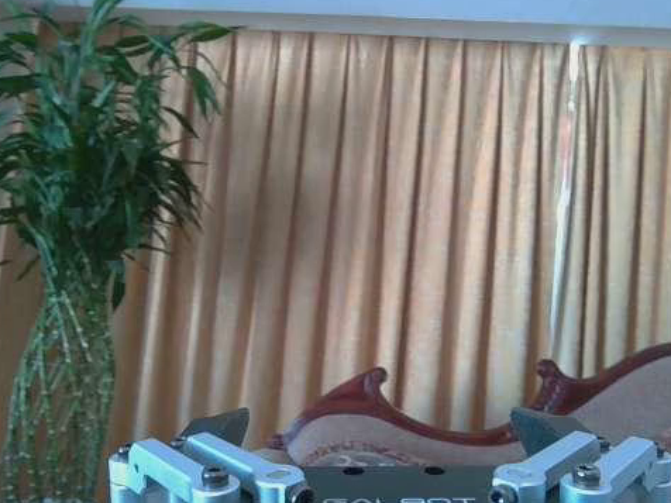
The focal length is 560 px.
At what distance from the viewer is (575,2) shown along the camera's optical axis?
207.7cm

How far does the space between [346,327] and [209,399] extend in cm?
68.9

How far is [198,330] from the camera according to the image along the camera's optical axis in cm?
245.8

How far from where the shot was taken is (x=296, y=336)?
244.1 cm

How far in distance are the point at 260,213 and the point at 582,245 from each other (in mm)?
1418

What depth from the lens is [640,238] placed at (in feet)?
7.74

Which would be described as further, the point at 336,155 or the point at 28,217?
the point at 336,155

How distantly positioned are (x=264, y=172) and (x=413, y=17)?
35.71 inches

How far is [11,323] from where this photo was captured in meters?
2.54

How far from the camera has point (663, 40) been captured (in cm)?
238.4

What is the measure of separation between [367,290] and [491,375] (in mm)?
642

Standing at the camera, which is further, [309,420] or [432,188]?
[432,188]

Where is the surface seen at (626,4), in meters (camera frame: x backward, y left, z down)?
(-2.065, -1.074, -0.908)

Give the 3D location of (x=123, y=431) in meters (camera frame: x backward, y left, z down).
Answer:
(-2.420, 0.935, 0.798)

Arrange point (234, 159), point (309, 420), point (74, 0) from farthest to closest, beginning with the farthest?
point (234, 159)
point (74, 0)
point (309, 420)

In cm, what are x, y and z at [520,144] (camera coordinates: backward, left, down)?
(-243.1, -81.0, -46.5)

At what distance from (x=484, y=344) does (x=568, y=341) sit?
13.77 inches

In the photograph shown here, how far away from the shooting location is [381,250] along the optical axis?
2455 mm

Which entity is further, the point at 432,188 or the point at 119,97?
the point at 432,188

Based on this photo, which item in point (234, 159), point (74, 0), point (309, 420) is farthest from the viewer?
point (234, 159)

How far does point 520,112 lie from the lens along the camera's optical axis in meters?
2.45

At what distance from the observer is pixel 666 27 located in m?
2.20

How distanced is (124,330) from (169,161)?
902 mm
